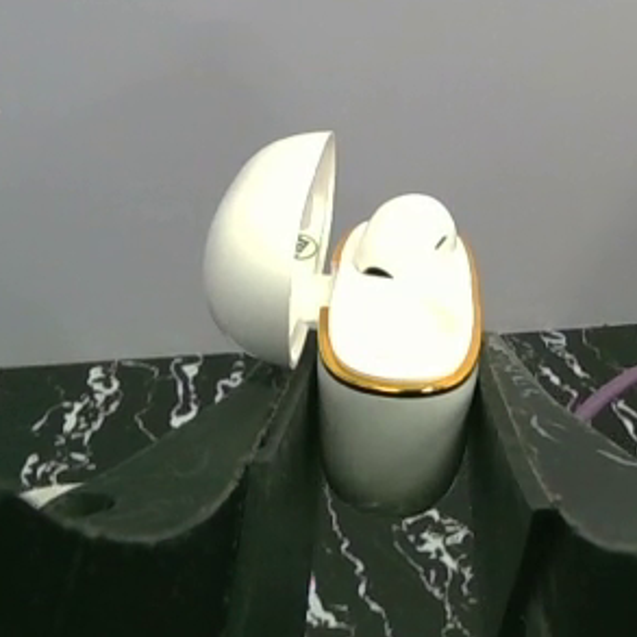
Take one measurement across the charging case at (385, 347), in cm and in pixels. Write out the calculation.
Actual size ≈ 5.2 cm
Endpoints: (253, 158), (460, 453)
Size in the image = √((460 − 253)² + (453 − 158)²) = 360 px
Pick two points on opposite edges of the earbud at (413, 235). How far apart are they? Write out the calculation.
Actual size ≈ 1.5 cm
Endpoints: (361, 235), (455, 235)
Size in the image = 455 − 361 = 94 px
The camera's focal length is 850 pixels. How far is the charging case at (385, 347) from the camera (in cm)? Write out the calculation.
Depth = focal length × actual size ÷ size in the image = 850 × 5.2 ÷ 360 = 12.3 cm
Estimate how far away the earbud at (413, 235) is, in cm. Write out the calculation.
Depth = focal length × actual size ÷ size in the image = 850 × 1.5 ÷ 94 = 13.6 cm
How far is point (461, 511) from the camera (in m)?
0.640
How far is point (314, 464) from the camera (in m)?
0.115
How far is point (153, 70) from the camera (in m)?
0.672
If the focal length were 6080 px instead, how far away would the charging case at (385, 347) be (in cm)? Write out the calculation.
Depth = focal length × actual size ÷ size in the image = 6080 × 5.2 ÷ 360 = 87.8 cm
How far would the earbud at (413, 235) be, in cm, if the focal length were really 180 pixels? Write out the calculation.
Depth = focal length × actual size ÷ size in the image = 180 × 1.5 ÷ 94 = 2.9 cm
